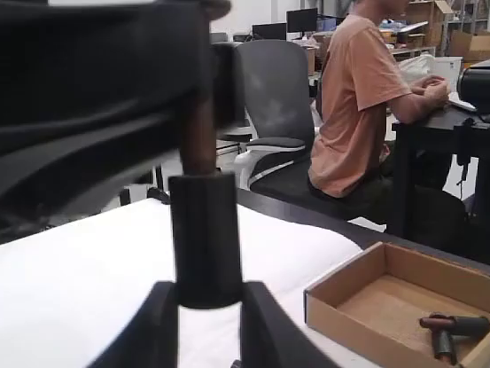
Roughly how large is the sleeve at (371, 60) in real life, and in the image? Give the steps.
Actual span ≈ 22.5 cm
Edge pixels: (361, 31), (385, 101)
Apparent span = √((385 - 361)² + (101 - 31)²) = 74 px
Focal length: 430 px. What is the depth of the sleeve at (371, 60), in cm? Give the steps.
Depth = focal length · actual span / apparent span = 430 · 22.5 / 74 = 130.7 cm
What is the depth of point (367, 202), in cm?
151.0
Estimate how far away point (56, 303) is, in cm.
52.8
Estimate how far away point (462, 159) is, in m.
1.234
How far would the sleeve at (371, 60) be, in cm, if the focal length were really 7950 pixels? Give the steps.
Depth = focal length · actual span / apparent span = 7950 · 22.5 / 74 = 2417.2 cm
